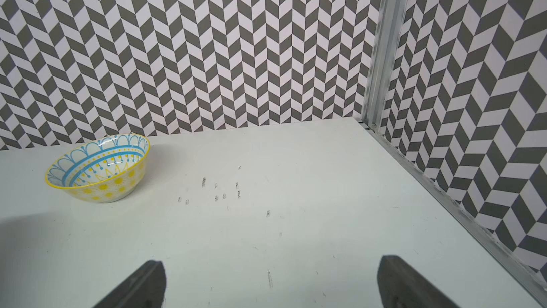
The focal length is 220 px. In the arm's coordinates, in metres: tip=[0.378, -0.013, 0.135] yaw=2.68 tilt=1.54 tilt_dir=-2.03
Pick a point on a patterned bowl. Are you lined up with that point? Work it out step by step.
Patterned bowl: at (99, 172)
Going straight down, the gripper lands: below the picture
Gap right in the picture ≈ -0.248 m
Gap up in the picture ≈ 0.214 m
Picture right, in the arm's axes = (cos(yaw), sin(yaw)) = (cos(2.68), sin(2.68)) = (-0.895, 0.445)
Picture up, in the arm's axes = (-sin(yaw), cos(yaw)) = (-0.445, -0.895)
Move = gap right × picture right + gap up × picture up = -0.248 × (-0.895, 0.445) + 0.214 × (-0.445, -0.895) = (0.127, -0.302) m
Goal = tip + move = (0.378, -0.013) + (0.127, -0.302) = (0.505, -0.315) m
Distance to move = √(0.127² + (-0.302)²) = 0.328 m
Lined up (within 0.02 m)? 0.328 ≥ 0.02, so no
